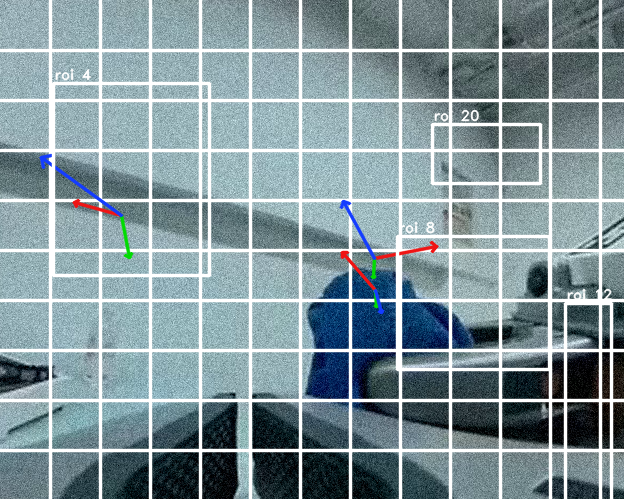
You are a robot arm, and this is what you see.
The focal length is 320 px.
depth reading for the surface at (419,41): 2.2 m
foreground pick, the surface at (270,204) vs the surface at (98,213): the surface at (98,213)
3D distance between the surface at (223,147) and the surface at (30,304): 1.0 m
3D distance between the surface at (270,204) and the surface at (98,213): 0.7 m
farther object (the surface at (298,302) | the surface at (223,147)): the surface at (298,302)
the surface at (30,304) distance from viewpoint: 0.9 m
